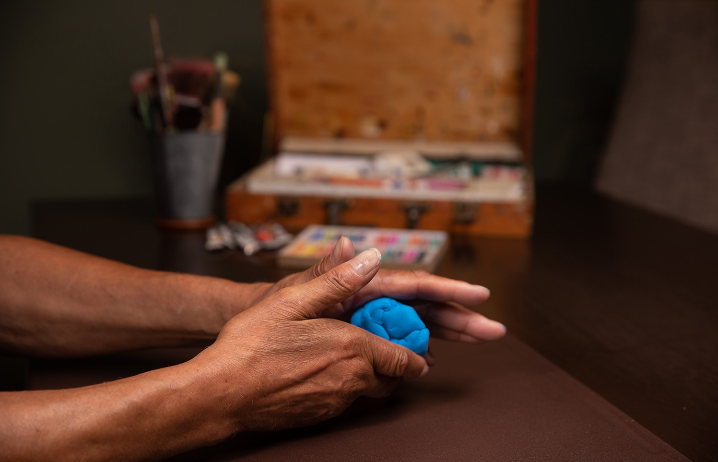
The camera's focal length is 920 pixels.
Input: does the blue clay ball sit further than 0.49 meters away from the lens
Output: Yes.
Input: what depth is the watercolor paint palette at
Answer in meters. Roughly is fine. Number only.
Output: 0.95
Input: How distant is pixel (x=306, y=57) from the blue clay ball at (x=394, y=323), in meters? Roughly is fine. Number only.
Output: 0.70
Input: Looking at this photo, is pixel (x=575, y=390) or pixel (x=306, y=57) farther from where the picture was taken?
Output: pixel (x=306, y=57)
Input: Check whether pixel (x=1, y=265) lies at a greater depth than pixel (x=55, y=52).
Output: No.
Input: How far do you reckon pixel (x=55, y=52) is from the watercolor paint palette at (x=365, y=239), in meters? Roughly is fine. Number only.
Output: 0.60
Input: Estimate how far pixel (x=1, y=265) lies from pixel (x=575, y=390) in the physical scene. Answer in meters. Roughly is fine. Number only.
Output: 0.44
